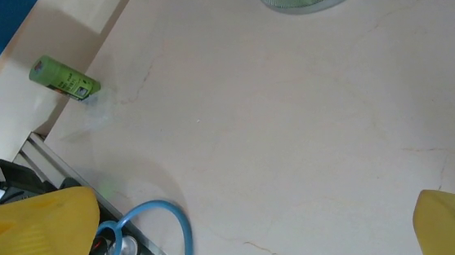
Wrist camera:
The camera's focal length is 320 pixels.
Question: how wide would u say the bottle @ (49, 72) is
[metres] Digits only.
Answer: 0.047

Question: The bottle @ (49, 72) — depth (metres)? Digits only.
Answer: 0.539

